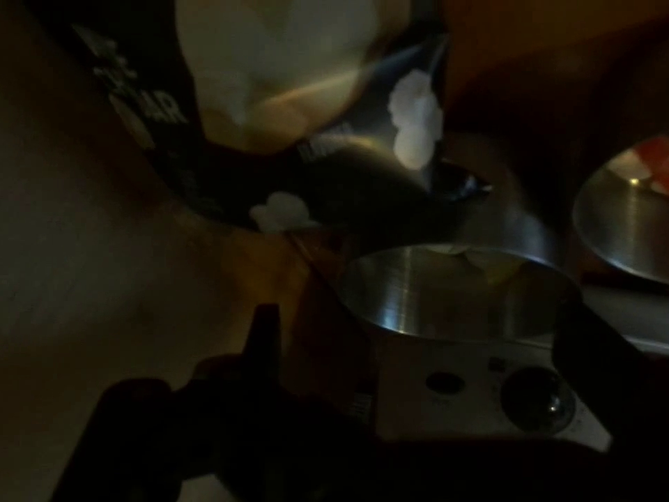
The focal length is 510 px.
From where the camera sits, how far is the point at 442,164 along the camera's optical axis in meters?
0.134

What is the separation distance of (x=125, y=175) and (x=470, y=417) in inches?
6.08

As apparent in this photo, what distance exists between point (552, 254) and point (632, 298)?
0.267ft

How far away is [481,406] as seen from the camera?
0.642 feet

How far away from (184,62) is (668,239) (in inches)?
5.84

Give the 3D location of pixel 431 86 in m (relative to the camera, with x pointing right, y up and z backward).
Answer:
(0.022, 0.038, -0.118)

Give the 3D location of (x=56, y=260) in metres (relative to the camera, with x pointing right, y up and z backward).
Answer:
(-0.085, -0.003, -0.155)

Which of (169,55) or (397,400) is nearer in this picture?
(169,55)

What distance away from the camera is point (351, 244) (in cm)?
16.4

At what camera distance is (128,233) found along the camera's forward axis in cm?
17.8

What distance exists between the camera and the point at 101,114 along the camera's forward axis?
0.540 ft

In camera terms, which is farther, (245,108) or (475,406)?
(475,406)

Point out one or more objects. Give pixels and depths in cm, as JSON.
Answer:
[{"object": "metal cup", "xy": [401, 296], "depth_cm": 22.3}]

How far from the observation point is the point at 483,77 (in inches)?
5.92

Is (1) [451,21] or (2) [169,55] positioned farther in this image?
(1) [451,21]

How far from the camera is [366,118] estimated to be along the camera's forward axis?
114mm

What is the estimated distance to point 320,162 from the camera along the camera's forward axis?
0.117 metres

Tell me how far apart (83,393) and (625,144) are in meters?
0.172
